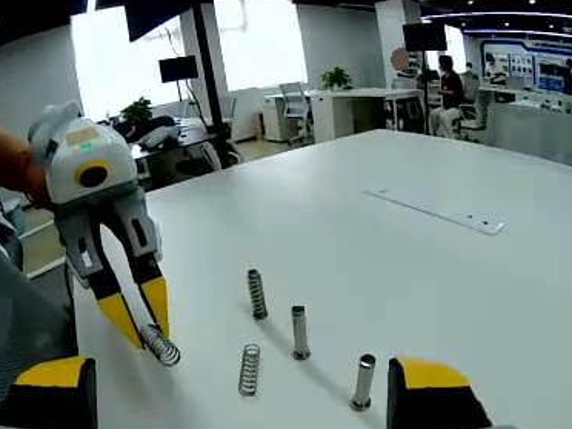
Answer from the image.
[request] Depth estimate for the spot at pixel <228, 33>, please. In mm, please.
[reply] The depth is 4540mm.
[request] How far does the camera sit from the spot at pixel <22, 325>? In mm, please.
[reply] About 257mm from the camera.
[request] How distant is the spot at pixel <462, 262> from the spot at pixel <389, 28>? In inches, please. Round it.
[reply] It comes to 247in.
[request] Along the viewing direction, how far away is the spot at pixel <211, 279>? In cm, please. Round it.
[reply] Estimated at 42cm.
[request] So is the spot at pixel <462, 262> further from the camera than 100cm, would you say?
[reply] No
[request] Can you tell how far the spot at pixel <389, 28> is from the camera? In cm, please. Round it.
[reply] The camera is 522cm from the spot at pixel <389, 28>.
